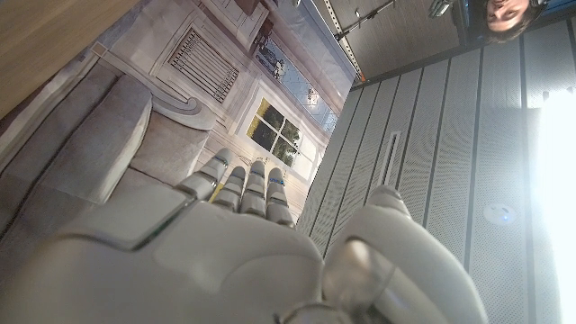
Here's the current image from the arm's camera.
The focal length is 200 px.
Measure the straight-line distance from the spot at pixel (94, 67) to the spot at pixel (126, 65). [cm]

approximately 7 cm

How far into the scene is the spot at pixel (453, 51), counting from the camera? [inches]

approximately 56 in

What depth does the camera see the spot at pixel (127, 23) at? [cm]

approximately 54 cm

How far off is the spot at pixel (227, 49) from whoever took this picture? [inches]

approximately 28 in

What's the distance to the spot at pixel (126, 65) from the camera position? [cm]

approximately 54 cm

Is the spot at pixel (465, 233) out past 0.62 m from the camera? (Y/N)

Y

